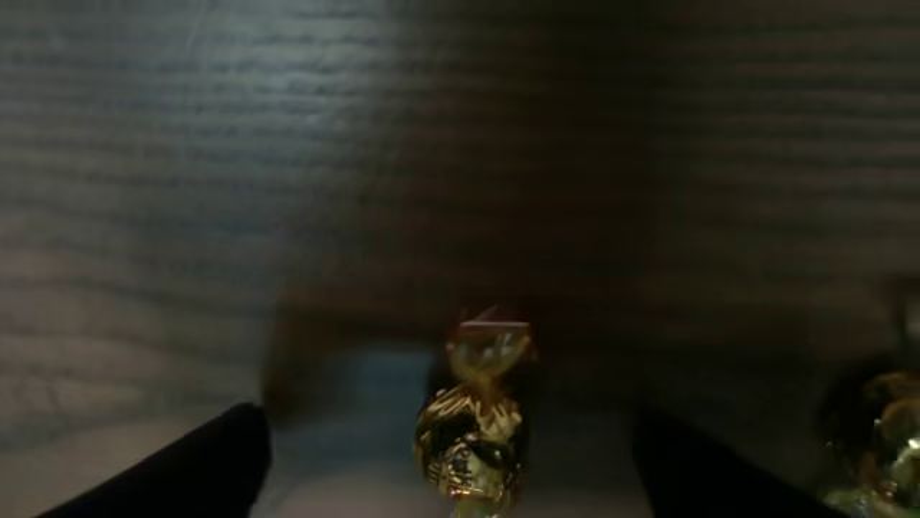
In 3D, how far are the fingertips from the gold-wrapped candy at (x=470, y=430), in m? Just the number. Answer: 0.008
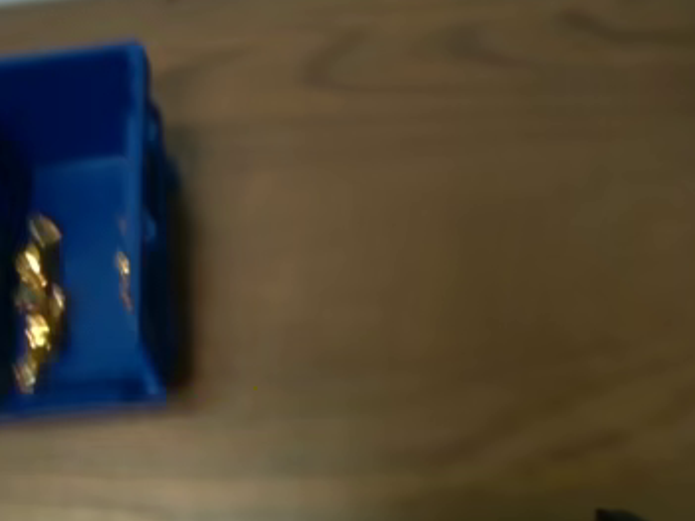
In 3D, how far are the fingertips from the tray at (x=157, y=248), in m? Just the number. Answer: 0.215
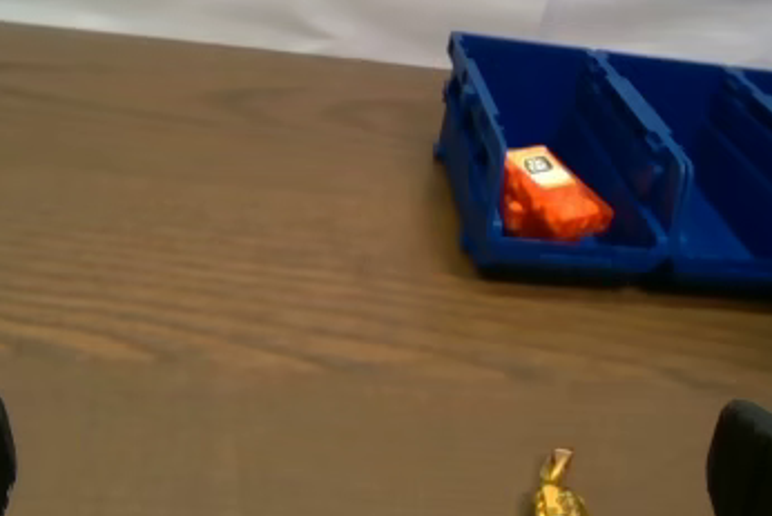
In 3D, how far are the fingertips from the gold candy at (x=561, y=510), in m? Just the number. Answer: 0.209
